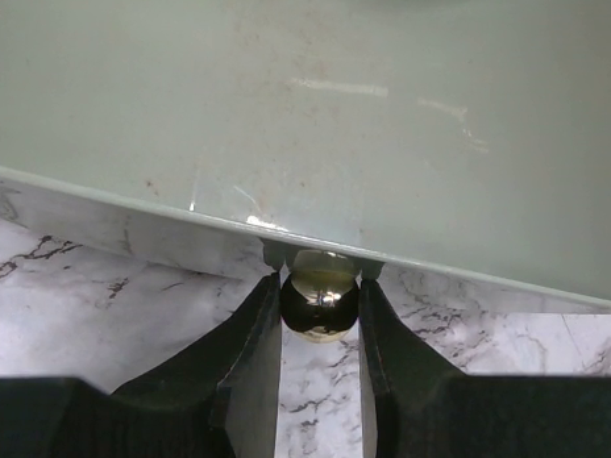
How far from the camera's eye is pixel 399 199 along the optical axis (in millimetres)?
208

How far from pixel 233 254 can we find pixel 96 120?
0.232 feet

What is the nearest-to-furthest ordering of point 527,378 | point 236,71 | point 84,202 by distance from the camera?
point 527,378 < point 84,202 < point 236,71

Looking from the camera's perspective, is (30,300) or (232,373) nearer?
(232,373)

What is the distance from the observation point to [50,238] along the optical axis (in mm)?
165

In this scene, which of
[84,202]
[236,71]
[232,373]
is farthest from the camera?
[236,71]

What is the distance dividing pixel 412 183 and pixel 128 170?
109 millimetres

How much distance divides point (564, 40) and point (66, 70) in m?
0.192

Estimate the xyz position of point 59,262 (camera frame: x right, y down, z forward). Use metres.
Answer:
(-0.076, 0.010, 0.165)

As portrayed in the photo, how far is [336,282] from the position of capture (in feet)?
0.455

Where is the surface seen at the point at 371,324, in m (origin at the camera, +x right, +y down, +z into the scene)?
(0.014, 0.020, 0.106)

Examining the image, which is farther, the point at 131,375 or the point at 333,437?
the point at 333,437

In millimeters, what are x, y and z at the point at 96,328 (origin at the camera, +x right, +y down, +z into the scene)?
(-65, 31, 166)

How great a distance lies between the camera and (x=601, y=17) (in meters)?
0.198

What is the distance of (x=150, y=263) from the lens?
17.8cm

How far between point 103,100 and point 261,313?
0.107m

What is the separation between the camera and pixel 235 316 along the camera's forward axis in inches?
4.49

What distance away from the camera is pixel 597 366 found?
28.6cm

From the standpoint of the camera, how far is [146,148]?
0.180 meters

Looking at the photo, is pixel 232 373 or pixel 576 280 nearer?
pixel 232 373

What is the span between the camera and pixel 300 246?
5.18 inches

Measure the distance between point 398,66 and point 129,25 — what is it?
0.360ft

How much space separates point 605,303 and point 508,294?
29 millimetres
